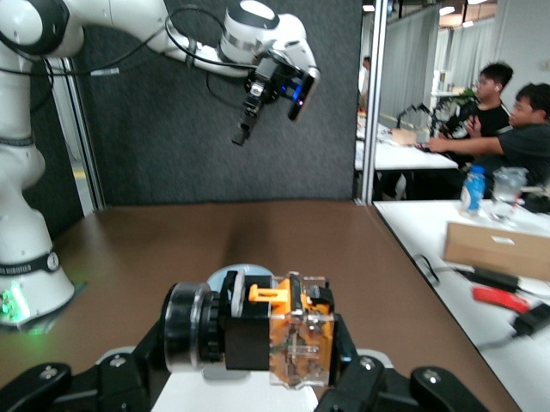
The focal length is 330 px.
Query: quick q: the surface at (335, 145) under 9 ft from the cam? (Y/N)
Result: Y
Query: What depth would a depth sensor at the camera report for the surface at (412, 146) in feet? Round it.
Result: 8
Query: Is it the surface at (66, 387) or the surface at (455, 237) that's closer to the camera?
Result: surface at (66, 387)
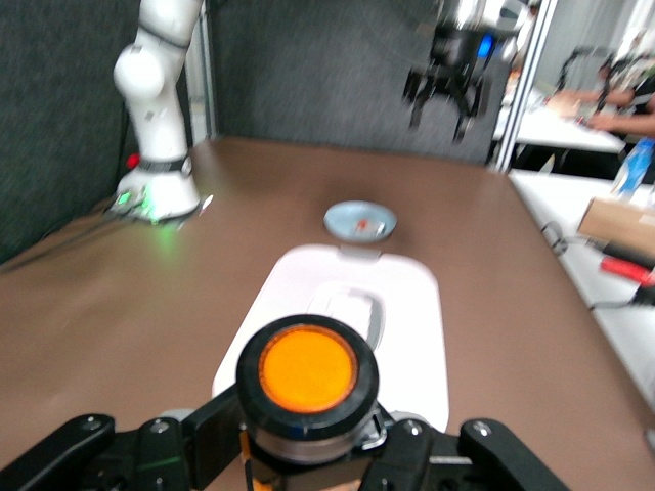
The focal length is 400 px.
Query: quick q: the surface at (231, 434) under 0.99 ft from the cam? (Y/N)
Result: Y
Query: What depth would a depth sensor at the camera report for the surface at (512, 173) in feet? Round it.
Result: 5
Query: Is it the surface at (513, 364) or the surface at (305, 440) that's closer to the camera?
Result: surface at (305, 440)
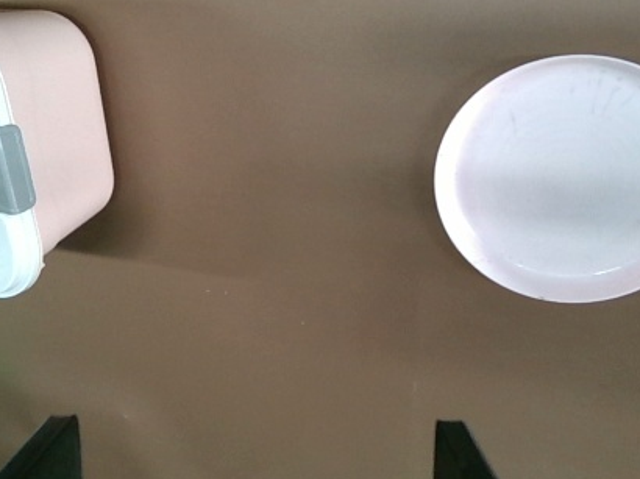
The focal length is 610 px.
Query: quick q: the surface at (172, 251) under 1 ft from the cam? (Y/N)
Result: N
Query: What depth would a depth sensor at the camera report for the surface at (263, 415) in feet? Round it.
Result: 2
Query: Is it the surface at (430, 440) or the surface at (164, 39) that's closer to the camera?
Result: surface at (164, 39)
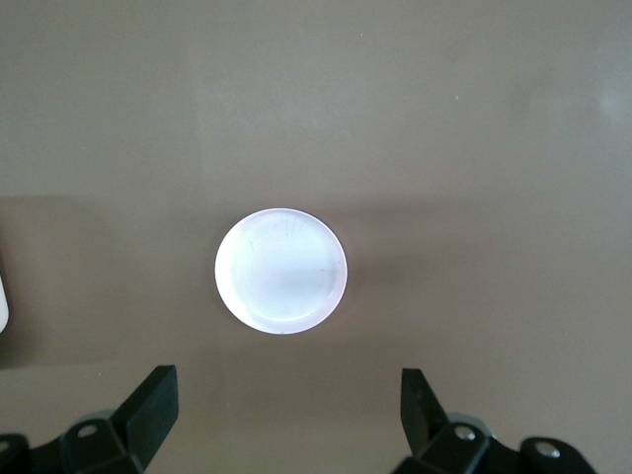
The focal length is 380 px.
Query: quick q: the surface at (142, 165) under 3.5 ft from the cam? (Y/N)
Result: Y
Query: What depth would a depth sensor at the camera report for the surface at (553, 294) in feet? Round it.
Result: 2
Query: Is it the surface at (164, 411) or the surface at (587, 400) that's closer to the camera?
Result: surface at (164, 411)
